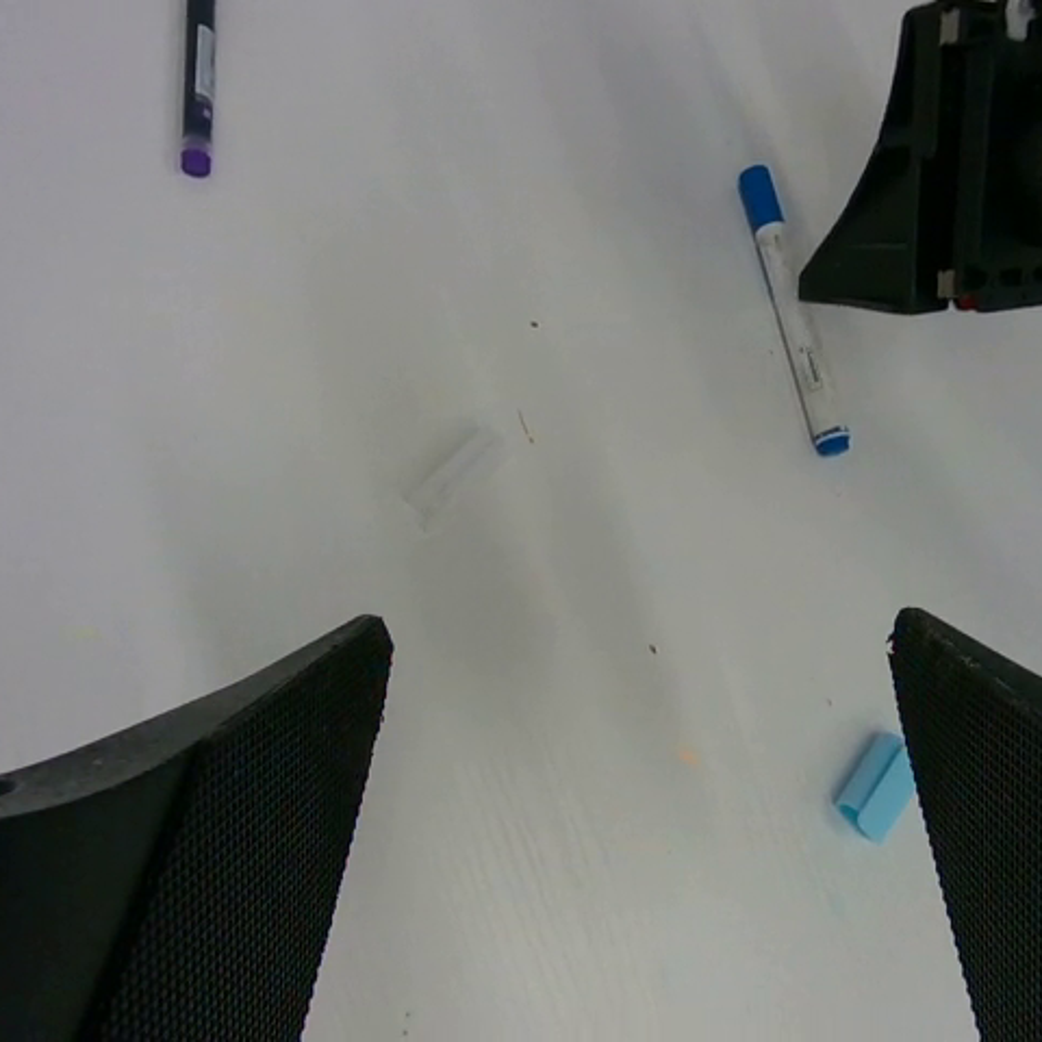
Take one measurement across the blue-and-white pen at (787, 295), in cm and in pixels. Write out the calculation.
True size ≈ 14.5 cm
Opposite edges: (749, 167), (835, 454)
Size in the image = sqrt((835 - 749)^2 + (454 - 167)^2) = 300 px
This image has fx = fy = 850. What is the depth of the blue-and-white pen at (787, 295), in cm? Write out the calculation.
Distance = focal length * true size / size in the image = 850 * 14.5 / 300 = 41.1 cm
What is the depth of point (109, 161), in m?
0.289
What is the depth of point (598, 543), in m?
0.328
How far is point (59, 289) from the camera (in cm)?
27.1
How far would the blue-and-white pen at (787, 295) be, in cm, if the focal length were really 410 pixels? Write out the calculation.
Distance = focal length * true size / size in the image = 410 * 14.5 / 300 = 19.8 cm
